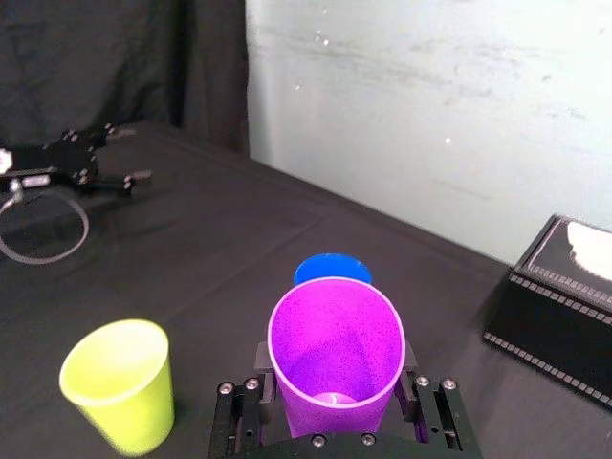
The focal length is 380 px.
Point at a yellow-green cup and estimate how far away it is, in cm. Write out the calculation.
Location: (116, 373)
Opposite edges: (87, 334), (172, 425)
Span in pixels = √((172 − 87)² + (425 − 334)²) = 125 px
Real span ≈ 9.1 cm
Depth = focal length × real span / span in pixels = 380 × 9.1 / 125 = 27.7 cm
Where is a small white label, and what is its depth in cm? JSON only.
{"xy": [36, 181], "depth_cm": 38.3}
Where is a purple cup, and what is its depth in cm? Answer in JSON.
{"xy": [337, 341], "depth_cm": 18.8}
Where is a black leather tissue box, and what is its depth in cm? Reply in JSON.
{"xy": [551, 305], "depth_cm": 30.5}
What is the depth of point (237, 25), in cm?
85.5
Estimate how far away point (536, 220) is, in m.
0.665
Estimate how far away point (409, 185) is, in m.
0.816
